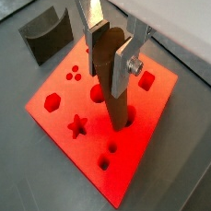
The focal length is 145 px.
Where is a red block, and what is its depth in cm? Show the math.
Pixel: (62, 126)
Edge pixels: (39, 89), (149, 139)
Size in the image = √((149 − 39)² + (139 − 89)²) = 121 px
True size ≈ 23.3 cm
Depth = focal length × true size / size in the image = 145 × 23.3 / 121 = 27.9 cm
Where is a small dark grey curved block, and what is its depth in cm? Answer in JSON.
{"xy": [43, 34], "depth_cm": 36.6}
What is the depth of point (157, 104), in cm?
27.5
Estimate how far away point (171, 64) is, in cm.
37.1
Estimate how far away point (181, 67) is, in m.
0.364
